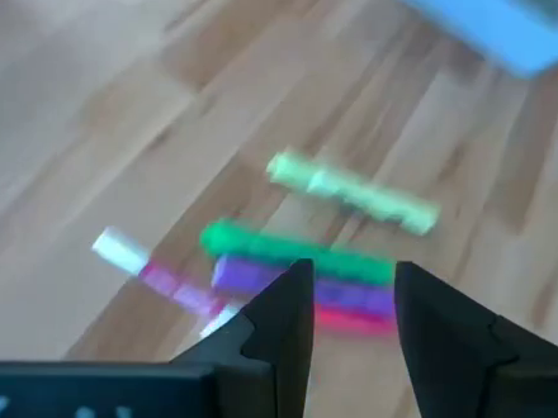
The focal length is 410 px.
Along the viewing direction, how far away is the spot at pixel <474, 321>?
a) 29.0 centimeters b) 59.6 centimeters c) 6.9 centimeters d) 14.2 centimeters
c
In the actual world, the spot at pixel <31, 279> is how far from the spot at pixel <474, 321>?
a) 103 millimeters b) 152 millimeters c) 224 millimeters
c
